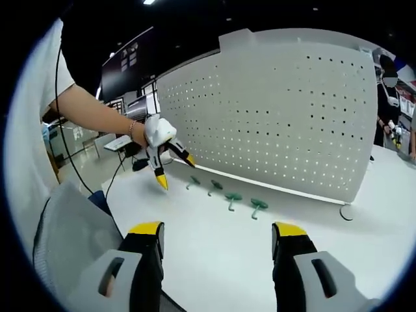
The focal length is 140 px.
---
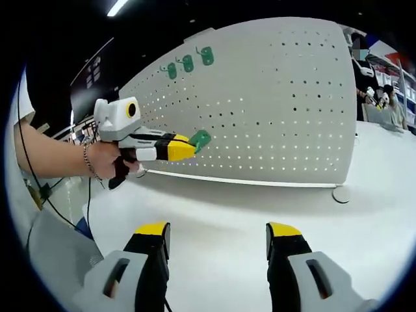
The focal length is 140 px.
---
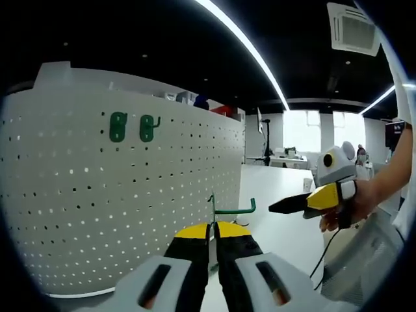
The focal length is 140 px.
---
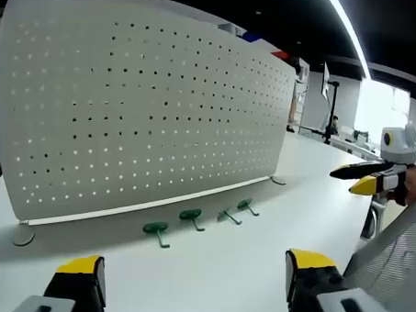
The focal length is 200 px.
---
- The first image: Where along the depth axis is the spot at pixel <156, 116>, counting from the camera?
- I'd say 12.2 in.
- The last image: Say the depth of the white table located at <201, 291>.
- Roughly 8.2 in from the viewpoint.
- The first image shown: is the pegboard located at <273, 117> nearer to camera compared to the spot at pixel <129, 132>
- Yes.
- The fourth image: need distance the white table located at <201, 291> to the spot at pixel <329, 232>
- Around 13.0 in.
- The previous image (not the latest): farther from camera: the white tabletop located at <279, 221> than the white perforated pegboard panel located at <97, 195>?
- Yes.
